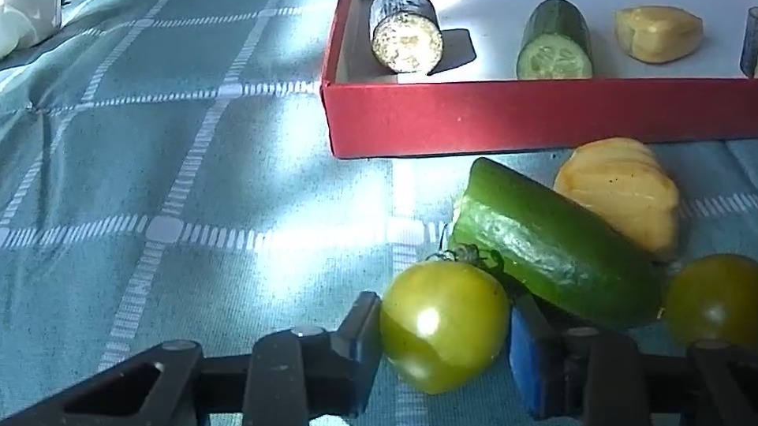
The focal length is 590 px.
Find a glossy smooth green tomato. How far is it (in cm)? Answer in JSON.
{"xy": [445, 326], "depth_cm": 13.3}
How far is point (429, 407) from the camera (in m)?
0.149
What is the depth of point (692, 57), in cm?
30.7
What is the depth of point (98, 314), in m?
0.166
